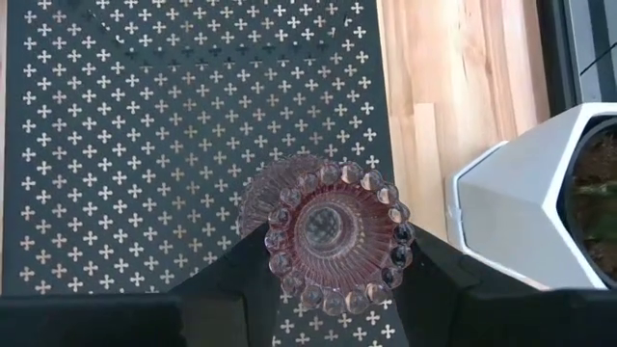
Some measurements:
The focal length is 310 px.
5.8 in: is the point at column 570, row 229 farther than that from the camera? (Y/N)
Y

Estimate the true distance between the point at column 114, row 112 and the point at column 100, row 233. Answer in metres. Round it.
Somewhere around 0.07 m.

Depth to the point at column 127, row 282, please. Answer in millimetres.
The camera is 169 mm from the point at column 127, row 282.

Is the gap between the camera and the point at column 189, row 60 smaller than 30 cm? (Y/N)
Y

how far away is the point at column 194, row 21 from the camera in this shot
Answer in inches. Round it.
Looks like 7 in.

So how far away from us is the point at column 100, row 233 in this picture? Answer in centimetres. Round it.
I'd say 17 cm.

